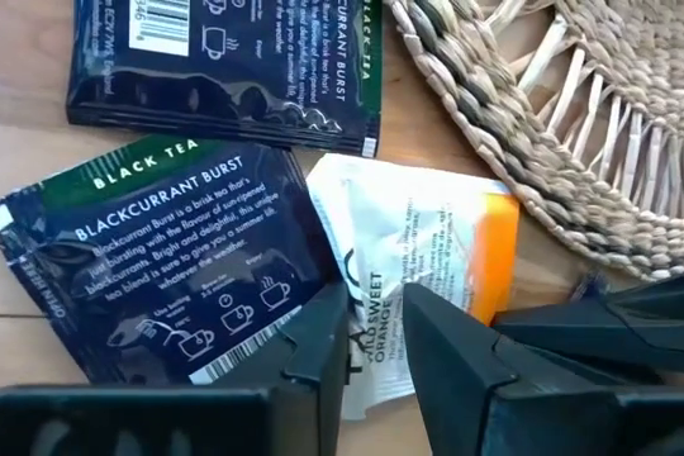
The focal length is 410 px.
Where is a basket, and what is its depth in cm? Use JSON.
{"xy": [613, 147], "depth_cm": 16.2}
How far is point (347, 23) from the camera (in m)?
0.110
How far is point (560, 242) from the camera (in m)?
0.152
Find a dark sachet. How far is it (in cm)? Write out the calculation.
Pixel: (253, 70)
Edges: (72, 72), (381, 78)
Size in pixels = sqrt((381 - 72)^2 + (78 - 72)^2) = 309 px
Actual size ≈ 7.4 cm
Distance = focal length * actual size / size in pixels = 410 * 7.4 / 309 = 9.8 cm
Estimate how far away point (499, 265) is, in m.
0.135
